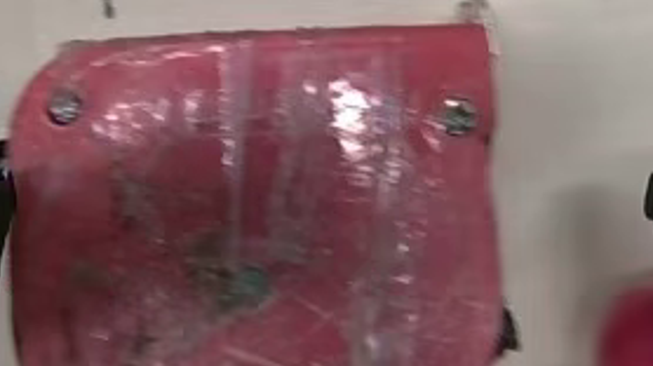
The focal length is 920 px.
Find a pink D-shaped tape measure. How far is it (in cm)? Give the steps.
Pixel: (254, 270)
Edges: (13, 289), (497, 268)
Size in pixels = sqrt((497 - 13)^2 + (289 - 268)^2) = 484 px
Real size ≈ 5.2 cm
Depth = focal length * real size / size in pixels = 920 * 5.2 / 484 = 9.9 cm
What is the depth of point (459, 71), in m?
0.101
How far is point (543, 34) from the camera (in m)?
0.121
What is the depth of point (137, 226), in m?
0.099
